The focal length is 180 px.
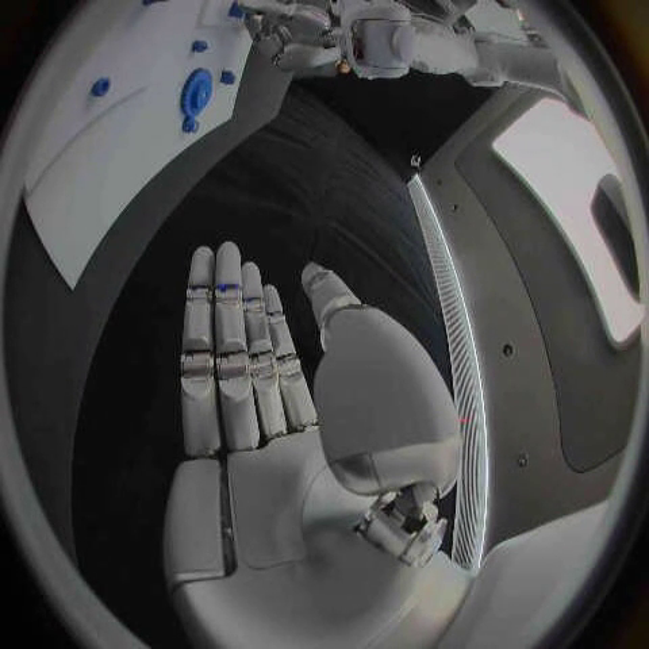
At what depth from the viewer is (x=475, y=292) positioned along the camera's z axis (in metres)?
1.209

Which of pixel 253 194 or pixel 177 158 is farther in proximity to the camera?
pixel 253 194

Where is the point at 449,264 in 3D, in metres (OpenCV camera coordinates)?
(1.293, -0.477, 1.494)

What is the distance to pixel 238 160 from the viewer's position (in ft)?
2.555

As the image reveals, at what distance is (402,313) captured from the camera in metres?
1.079

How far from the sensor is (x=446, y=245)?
5.161 feet

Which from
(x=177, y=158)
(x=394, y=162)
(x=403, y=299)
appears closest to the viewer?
(x=177, y=158)

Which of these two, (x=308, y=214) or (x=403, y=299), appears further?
(x=403, y=299)

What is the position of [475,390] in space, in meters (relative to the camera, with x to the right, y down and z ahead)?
(1.171, 0.393, 1.032)

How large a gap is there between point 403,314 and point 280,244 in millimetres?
810

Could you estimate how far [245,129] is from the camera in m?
0.379

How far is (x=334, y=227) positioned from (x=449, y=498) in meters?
1.575

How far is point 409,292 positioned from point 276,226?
3.142ft

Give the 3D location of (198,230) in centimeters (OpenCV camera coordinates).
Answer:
(-46.5, -29.1, 57.8)

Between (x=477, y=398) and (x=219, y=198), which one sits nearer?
(x=219, y=198)

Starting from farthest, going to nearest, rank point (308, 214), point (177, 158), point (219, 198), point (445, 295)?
point (445, 295) > point (308, 214) > point (219, 198) > point (177, 158)

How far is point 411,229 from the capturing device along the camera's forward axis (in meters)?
1.664

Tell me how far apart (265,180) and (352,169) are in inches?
37.48

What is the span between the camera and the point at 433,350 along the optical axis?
1160 millimetres

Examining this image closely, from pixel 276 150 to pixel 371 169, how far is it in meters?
1.179

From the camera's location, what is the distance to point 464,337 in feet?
3.975

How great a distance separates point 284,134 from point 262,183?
61.9cm

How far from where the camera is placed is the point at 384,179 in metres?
1.776
